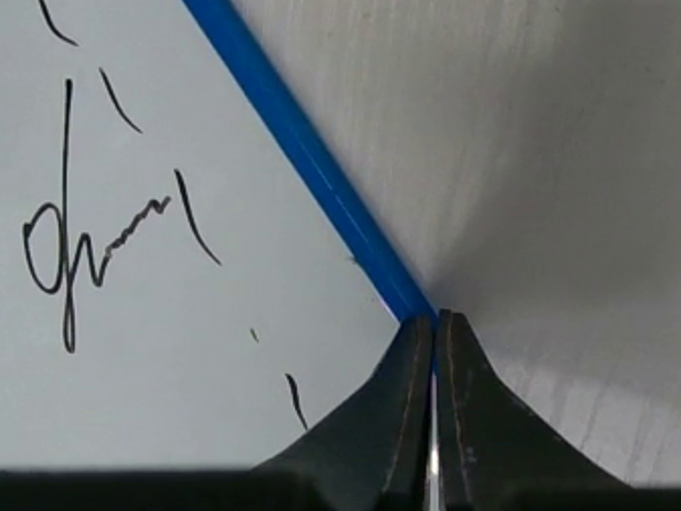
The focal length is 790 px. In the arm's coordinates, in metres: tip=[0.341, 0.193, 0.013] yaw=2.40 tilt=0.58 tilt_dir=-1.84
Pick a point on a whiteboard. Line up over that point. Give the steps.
Whiteboard: pixel (67, 261)
Spot straight below the gripper: (439, 326)
Offset right in the picture ≈ -0.085 m
Offset up in the picture ≈ 0.004 m
Picture right, in the arm's axes = (cos(yaw), sin(yaw)) = (cos(2.40), sin(2.40)) = (-0.737, 0.675)
Picture up, in the arm's axes = (-sin(yaw), cos(yaw)) = (-0.675, -0.737)
Move = offset right × picture right + offset up × picture up = -0.085 × (-0.737, 0.675) + 0.004 × (-0.675, -0.737) = (0.060, -0.060) m
Target = tip + move = (0.341, 0.193) + (0.060, -0.060) = (0.401, 0.133) m
Distance to move = √(0.060² + (-0.060)²) = 0.085 m
Lined up to begin with (within 0.02 m)? 0.085 ≥ 0.02, so no
